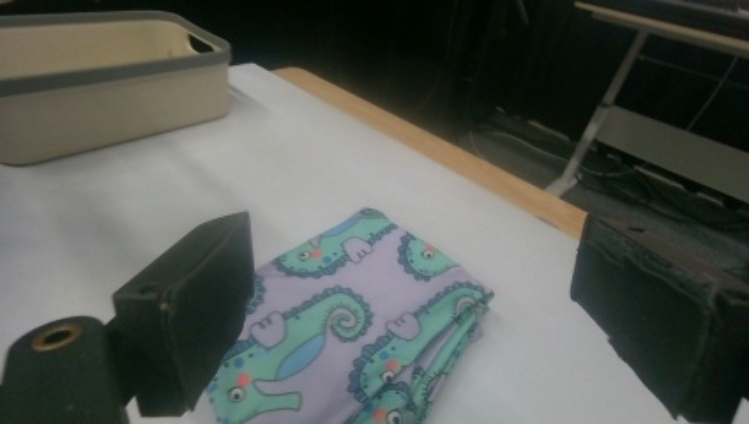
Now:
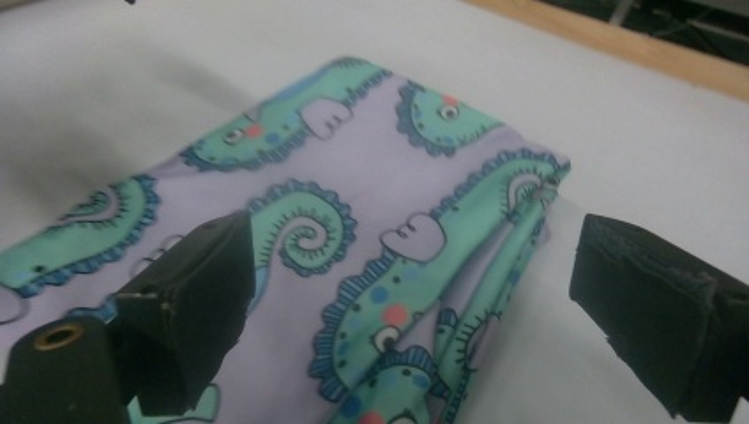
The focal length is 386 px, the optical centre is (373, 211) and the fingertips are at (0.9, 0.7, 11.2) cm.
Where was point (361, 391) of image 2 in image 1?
[374, 401]
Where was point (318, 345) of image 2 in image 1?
[352, 377]
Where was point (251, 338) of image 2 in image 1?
[316, 371]
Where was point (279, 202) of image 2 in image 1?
[330, 298]
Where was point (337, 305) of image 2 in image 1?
[361, 359]
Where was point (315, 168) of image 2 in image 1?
[351, 280]
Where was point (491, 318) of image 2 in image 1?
[442, 375]
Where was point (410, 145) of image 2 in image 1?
[405, 272]
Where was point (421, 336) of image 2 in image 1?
[405, 377]
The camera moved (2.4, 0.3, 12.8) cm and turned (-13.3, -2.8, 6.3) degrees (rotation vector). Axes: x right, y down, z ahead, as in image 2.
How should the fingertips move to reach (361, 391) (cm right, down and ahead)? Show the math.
Same point in image 1: (374, 401)
Lens distortion: small
With the camera's turn undone = (374, 401) rotated by (13.3, 2.8, -6.3) degrees = (407, 298)
Shift in y = 298 − 391 = -93 px
Pixels from centre = 298 − 211 = 87 px
Depth = (focal length × move down − pixels from centre × move ahead) / shift = (386 × 0.3 − 87 × 12.8) / (-93) = (115.8 − 1113.6) / (-93) = -997.8 / (-93) = 10.7 cm
Right of the camera = (x − centre x) × depth / focal length = (361 − 373) × 10.7 / 386 = -0.3 cm
Down from the camera = (y − centre y) × depth / focal length = (391 − 211) × 10.7 / 386 = 5.0 cm
Offset = (right, down, depth) − fingertips = (-0.3, 5.0, 10.7) − (0.9, 0.7, 11.2) = (-1.2, 4.3, -0.5) cm
Between the fingers? no
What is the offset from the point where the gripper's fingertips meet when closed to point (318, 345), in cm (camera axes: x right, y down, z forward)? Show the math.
Same point in image 1: (352, 377)
Lens distortion: small
With the camera's turn undone = (352, 377) rotated by (13.3, 2.8, -6.3) degrees = (384, 279)
Shift in x = 384 − 318 = 66 px
Pixels from centre = 384 − 373 = 11 px
Depth = (focal length × move right − pixels from centre × move ahead) / shift = (386 × 2.4 − 11 × 12.8) / 66 = (926.4 − 140.8) / 66 = 785.6 / 66 = 11.9 cm
Right of the camera = (x − centre x) × depth / focal length = (318 − 373) × 11.9 / 386 = -1.7 cm
Down from the camera = (y − centre y) × depth / focal length = (345 − 211) × 11.9 / 386 = 4.1 cm
Offset = (right, down, depth) − fingertips = (-1.7, 4.1, 11.9) − (0.9, 0.7, 11.2) = (-2.6, 3.4, 0.7) cm
Between the fingers? no
